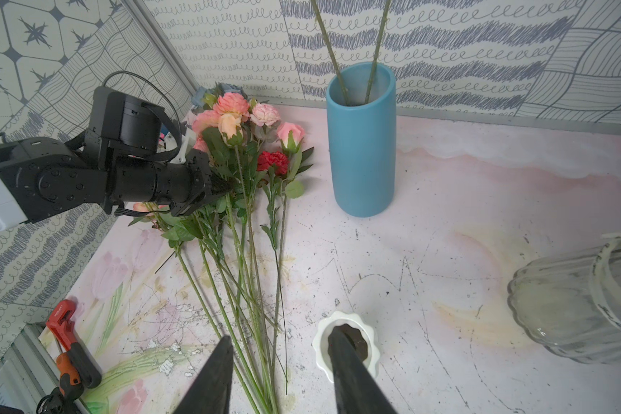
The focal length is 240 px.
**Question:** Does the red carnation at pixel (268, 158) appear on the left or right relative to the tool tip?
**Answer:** Pretty sure it's left.

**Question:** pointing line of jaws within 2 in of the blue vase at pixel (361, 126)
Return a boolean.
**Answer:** false

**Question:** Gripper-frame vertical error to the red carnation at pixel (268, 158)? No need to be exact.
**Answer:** The gripper should go 4 cm down.

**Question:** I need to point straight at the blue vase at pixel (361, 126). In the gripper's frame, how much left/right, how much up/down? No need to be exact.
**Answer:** Move the gripper 9 cm right and 5 cm up.

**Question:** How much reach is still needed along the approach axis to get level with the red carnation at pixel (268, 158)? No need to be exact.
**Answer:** 39 cm forward.

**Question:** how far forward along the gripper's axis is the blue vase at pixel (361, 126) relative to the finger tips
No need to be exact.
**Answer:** 21 cm or so.

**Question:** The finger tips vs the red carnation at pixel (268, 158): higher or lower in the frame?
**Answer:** The finger tips are lower in the frame.

